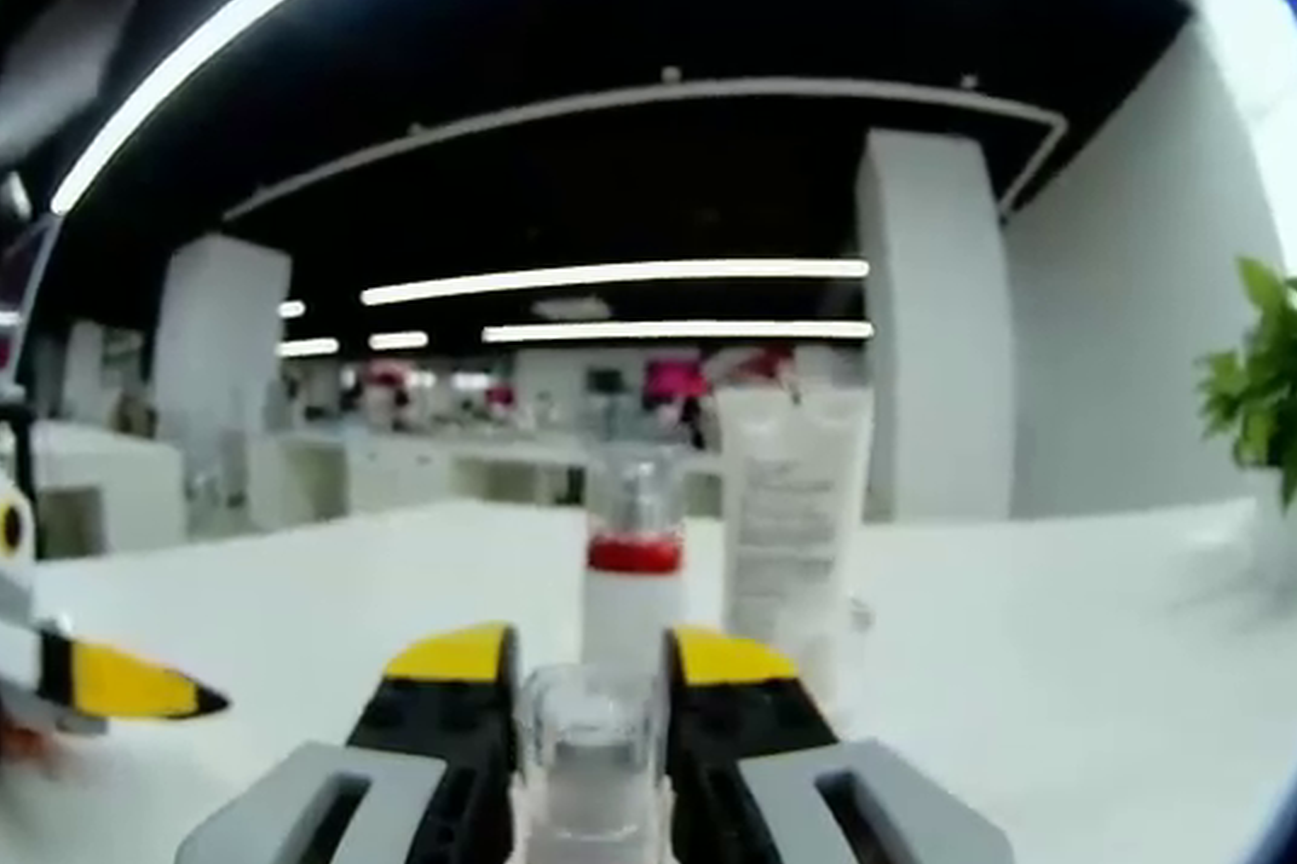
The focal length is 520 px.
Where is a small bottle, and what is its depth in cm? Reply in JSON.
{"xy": [635, 557], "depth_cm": 18.2}
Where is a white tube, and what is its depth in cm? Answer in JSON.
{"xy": [797, 453], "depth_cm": 17.6}
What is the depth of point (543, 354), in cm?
547.7
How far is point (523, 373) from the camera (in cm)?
548.1
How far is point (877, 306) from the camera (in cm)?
259.1
